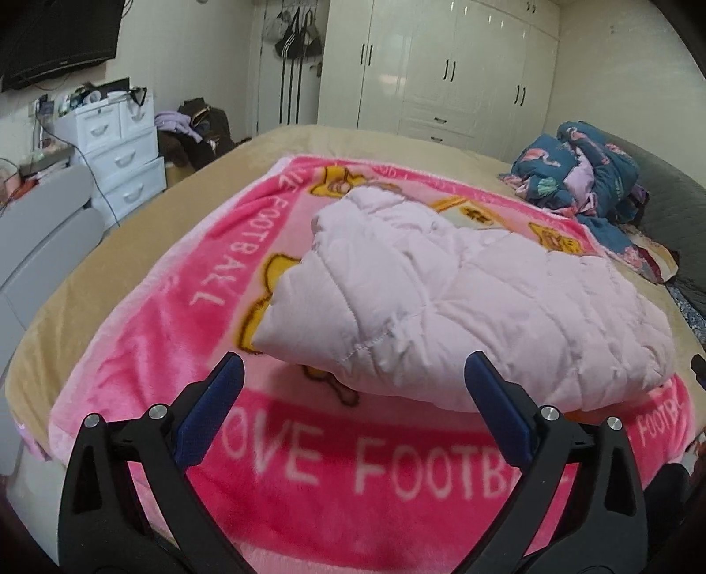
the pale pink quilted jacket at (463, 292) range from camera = 19.9 centimetres
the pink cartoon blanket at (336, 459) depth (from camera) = 18.0 centimetres
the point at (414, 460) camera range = 18.5 centimetres
